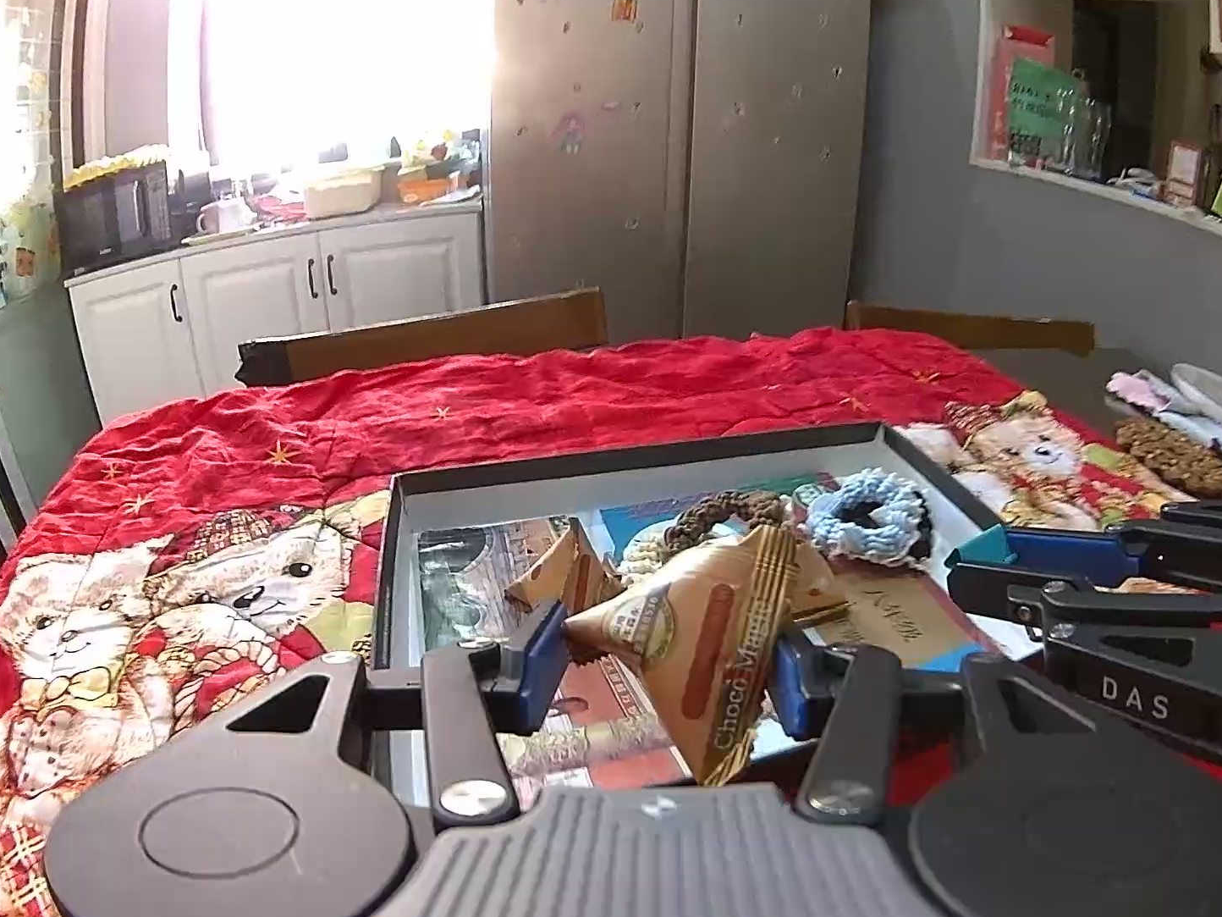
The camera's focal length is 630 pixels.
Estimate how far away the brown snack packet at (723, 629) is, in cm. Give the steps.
Physical size ≈ 4.2 cm
Opposite edges: (650, 697), (794, 565)
Size in the image = √((794 - 650)² + (697 - 565)²) = 195 px
Distance from the camera = focal length · physical size / size in the image = 630 · 4.2 / 195 = 13.6 cm
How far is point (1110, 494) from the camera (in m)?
0.413
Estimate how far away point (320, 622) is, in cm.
27.9
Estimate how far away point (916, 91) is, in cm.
124.4
